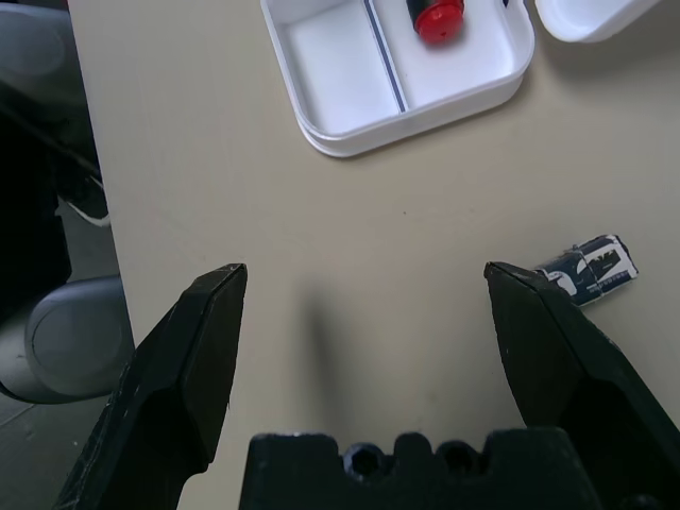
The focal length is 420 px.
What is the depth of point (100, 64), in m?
0.180
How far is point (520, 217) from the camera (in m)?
0.148
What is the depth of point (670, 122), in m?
0.143
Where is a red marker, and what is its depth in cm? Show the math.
Position in the image: (438, 18)
Endpoints: (412, 22), (462, 22)
Size in pixels = 462 − 412 = 50 px
Actual size ≈ 1.8 cm
Distance = focal length × actual size ÷ size in pixels = 420 × 1.8 ÷ 50 = 15.1 cm
